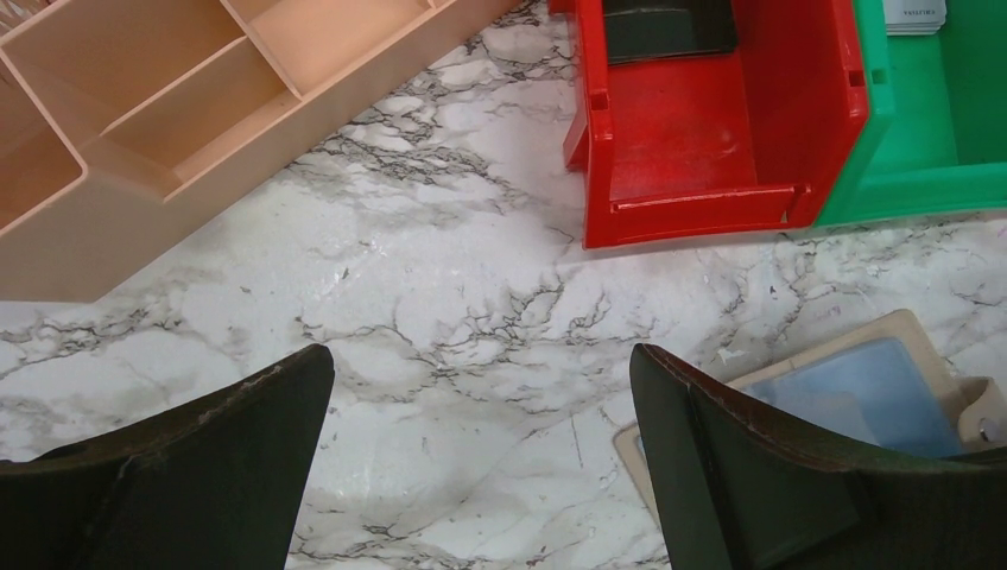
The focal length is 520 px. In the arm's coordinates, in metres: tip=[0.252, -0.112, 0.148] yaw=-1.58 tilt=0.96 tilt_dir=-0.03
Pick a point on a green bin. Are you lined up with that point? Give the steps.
Green bin: at (956, 135)
Going straight down, the gripper lands at: (484, 347)
Offset right in the image ≈ 0.276 m
Offset up in the image ≈ 0.122 m
Image right, in the arm's axes = (cos(yaw), sin(yaw)) = (cos(-1.58), sin(-1.58)) = (-0.009, -1.000)
Image up, in the arm's axes = (-sin(yaw), cos(yaw)) = (1.000, -0.009)
Move = offset right × image right + offset up × image up = 0.276 × (-0.009, -1.000) + 0.122 × (1.000, -0.009) = (0.120, -0.277) m
New position = tip + move = (0.252, -0.112) + (0.120, -0.277) = (0.372, -0.389) m
Distance to move = √(0.120² + (-0.277)²) = 0.302 m
Lined up (within 0.02 m)? 0.302 ≥ 0.02, so no
